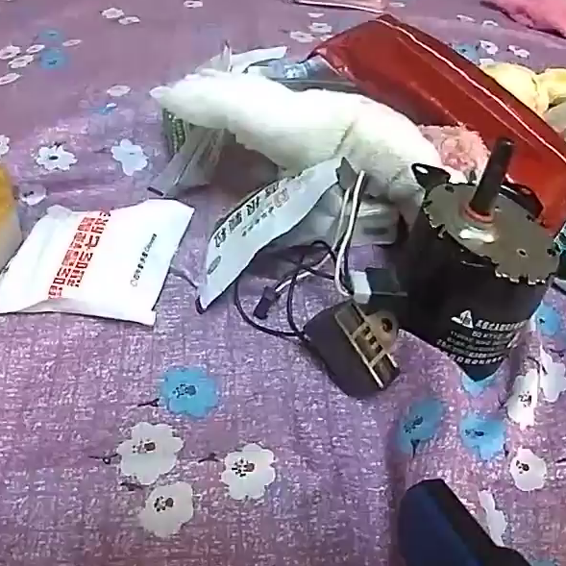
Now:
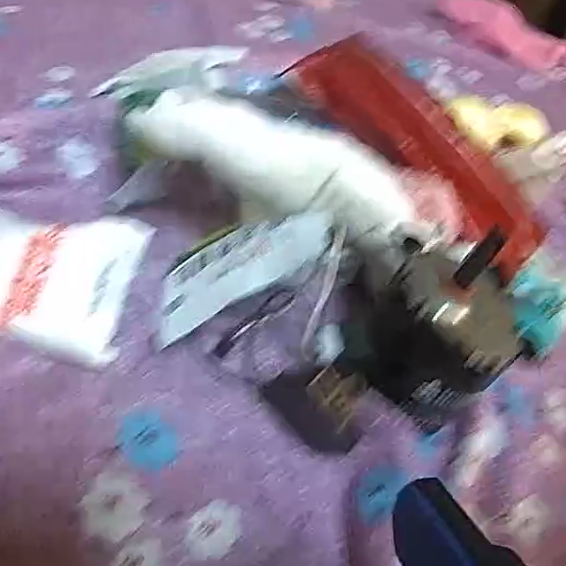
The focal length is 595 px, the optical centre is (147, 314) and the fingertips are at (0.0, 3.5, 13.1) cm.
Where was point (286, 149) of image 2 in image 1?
[308, 107]
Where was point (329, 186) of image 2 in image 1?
[349, 137]
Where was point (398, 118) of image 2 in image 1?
[427, 77]
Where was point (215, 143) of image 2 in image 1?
[238, 110]
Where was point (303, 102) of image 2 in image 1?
[338, 80]
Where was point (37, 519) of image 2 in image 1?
[72, 467]
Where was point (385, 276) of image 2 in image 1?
[414, 217]
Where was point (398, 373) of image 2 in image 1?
[433, 309]
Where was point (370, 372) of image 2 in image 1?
[401, 310]
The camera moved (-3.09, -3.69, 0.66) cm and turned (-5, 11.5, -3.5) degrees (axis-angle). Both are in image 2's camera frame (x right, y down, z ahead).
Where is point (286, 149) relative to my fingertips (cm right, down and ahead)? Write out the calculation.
In image 1: (308, 107)
Lens distortion: large, but it mostly cancels out here
With the camera's turn undone = (308, 107) rotated by (5, -11.5, 3.5) degrees = (202, 62)
Disparity in y = 62 - 149 = -87 px
Pixels from centre = 62 - 314 = -252 px
Depth = (focal length * move down - pixels from centre * move ahead) / disparity = (595 * (-3.69) - (-252) * 0.66) / (-87) = (-2195.55 - (-166.32)) / (-87) = -2029.23 / (-87) = 23.3 cm
Right of the camera ~ 5.7 cm
Down from the camera ~ -6.8 cm
From the fingertips = (right, down, depth) - fingertips = (5.7, -6.8, 23.3) - (0.0, 3.5, 13.1) = (5.7, -10.3, 10.2) cm
Between the fingers? no
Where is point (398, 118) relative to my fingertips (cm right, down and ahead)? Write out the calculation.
In image 1: (427, 77)
Lens distortion: too large to triangulate
Depth ~ 28.1 cm
Right of the camera ~ 13.2 cm
Down from the camera ~ -10.3 cm
From the fingertips = (right, down, depth) - fingertips = (13.2, -10.3, 28.1) - (0.0, 3.5, 13.1) = (13.2, -13.8, 15.0) cm
Between the fingers? no
